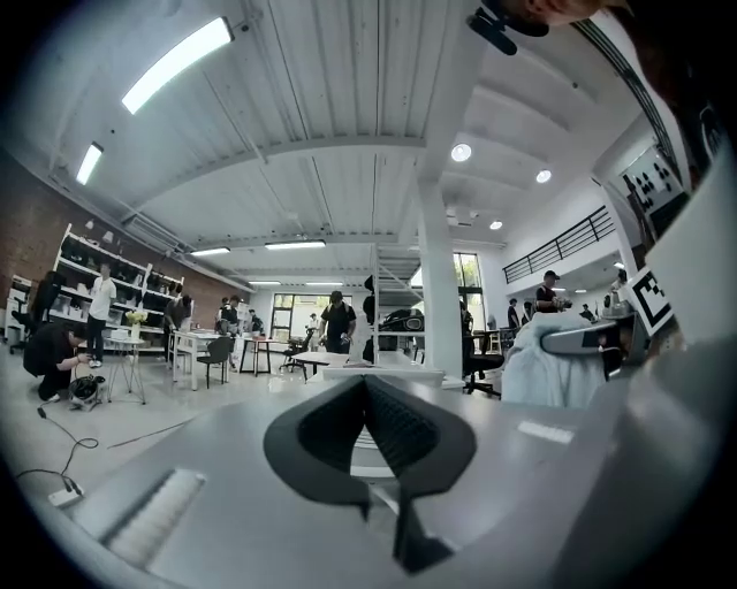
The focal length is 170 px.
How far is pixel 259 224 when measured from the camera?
301.7 centimetres

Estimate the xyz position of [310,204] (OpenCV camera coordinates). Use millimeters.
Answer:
(-896, -1431, 2573)

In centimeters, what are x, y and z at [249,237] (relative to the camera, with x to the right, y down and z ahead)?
(-263.3, -124.4, 342.1)

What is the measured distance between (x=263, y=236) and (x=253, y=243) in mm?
267

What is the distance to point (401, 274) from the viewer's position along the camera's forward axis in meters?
2.603

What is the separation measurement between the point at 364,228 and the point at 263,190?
6.208 ft

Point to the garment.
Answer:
[556, 361]

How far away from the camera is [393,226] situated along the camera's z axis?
3.179 meters

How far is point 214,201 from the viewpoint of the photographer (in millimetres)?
2213

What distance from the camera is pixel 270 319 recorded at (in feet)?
15.194

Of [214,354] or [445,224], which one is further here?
[214,354]

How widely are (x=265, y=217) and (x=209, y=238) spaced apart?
1.955m

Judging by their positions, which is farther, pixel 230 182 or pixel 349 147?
pixel 230 182

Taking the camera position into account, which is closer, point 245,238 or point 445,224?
point 445,224

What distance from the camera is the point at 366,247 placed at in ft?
13.243

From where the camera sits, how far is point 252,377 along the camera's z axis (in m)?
2.901

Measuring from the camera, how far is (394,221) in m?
3.038

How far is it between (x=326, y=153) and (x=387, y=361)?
101.88 inches
